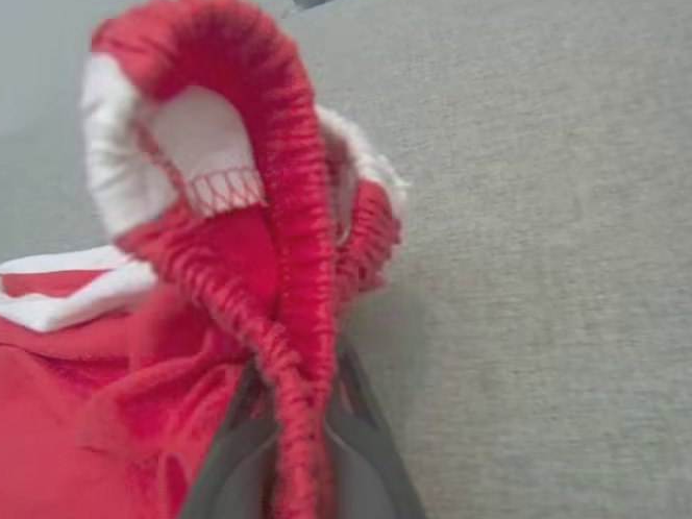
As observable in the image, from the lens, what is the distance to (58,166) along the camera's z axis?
1.028 feet

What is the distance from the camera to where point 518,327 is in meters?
0.145

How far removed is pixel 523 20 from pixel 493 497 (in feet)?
0.659

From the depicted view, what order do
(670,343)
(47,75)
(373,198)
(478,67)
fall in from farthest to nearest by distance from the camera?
(47,75)
(478,67)
(670,343)
(373,198)

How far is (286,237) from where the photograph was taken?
3.72 inches

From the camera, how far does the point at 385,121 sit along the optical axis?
221 mm

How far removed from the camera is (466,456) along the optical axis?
12.9cm

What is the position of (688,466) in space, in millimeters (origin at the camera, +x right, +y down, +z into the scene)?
(74, 45, 115)

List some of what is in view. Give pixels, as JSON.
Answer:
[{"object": "ribbed red waistband", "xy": [276, 157]}]

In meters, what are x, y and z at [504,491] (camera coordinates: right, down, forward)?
(0.037, 0.055, 0.122)

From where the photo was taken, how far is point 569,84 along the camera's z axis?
0.655ft

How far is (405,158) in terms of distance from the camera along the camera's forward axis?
20.2 centimetres

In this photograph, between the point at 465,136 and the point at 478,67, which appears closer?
the point at 465,136

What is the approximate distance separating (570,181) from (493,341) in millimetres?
61

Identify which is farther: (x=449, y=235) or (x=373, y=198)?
(x=449, y=235)

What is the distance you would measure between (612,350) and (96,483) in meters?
0.148

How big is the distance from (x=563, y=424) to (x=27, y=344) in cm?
17.7

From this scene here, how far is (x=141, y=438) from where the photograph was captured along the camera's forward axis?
0.140 m
